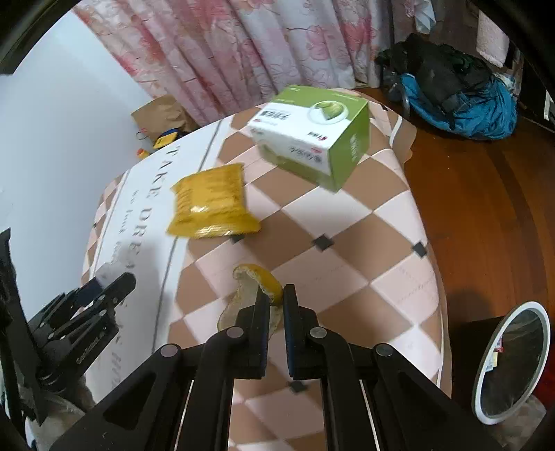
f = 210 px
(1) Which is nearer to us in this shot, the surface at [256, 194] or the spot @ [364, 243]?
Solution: the spot @ [364, 243]
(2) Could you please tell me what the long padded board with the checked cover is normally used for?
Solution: It looks like an ironing board, which is normally used as a surface for ironing clothes.
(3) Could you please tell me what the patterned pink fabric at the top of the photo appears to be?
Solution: It appears to be a floral curtain hanging down in folds.
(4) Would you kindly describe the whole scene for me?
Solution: A padded board with a brown and white diamond-checked cover stands over a brown floor, holding a green and white box, a yellow packet and a crumpled pale item. Black gripper parts reach in from the bottom and the left. A pink floral curtain hangs at the top, with a bundle of black and blue material at the upper right and a round, pale-rimmed object at the lower right.
